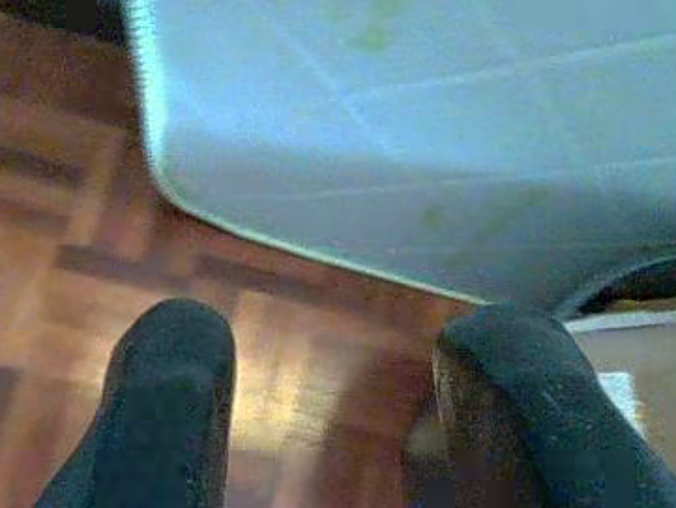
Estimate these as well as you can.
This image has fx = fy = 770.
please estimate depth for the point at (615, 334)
0.566 meters
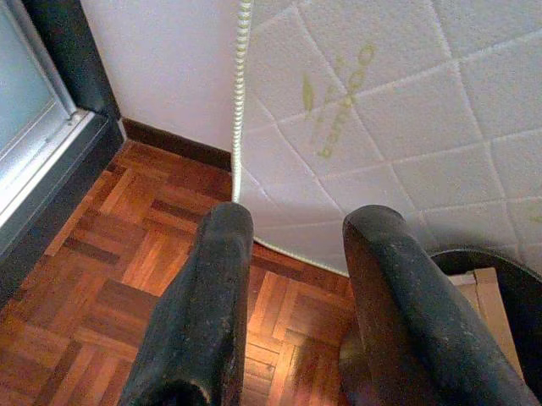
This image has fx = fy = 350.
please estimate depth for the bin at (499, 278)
0.506 meters
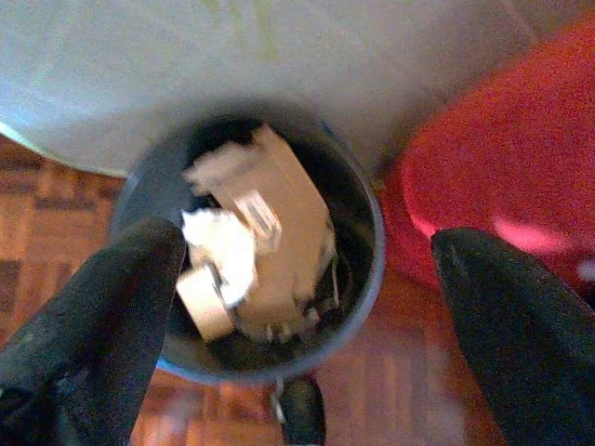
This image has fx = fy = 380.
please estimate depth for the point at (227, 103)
0.447 meters
